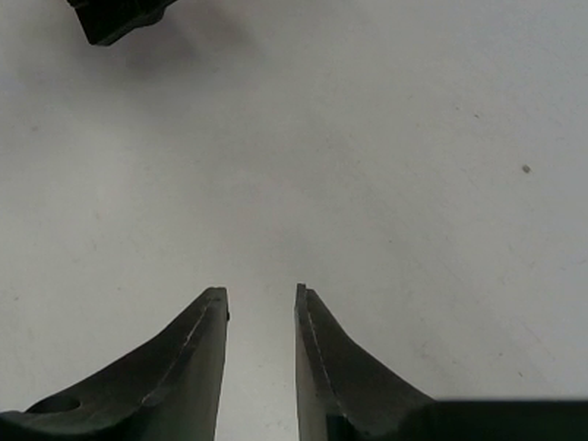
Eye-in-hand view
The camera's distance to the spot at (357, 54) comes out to 18.5 in.
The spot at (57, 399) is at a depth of 3.0 in.
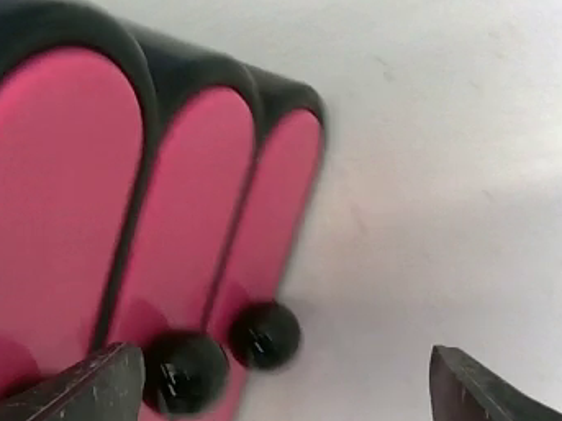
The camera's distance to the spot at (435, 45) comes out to 10.4 in.
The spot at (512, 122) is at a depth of 9.9 in.
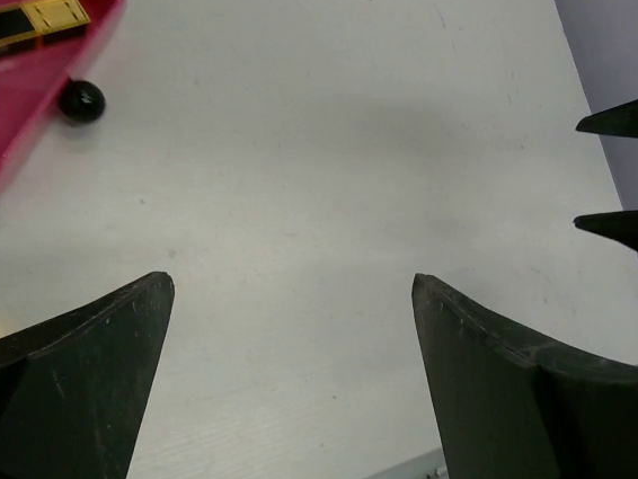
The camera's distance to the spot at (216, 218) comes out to 14.0 in.
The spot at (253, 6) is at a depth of 16.7 in.
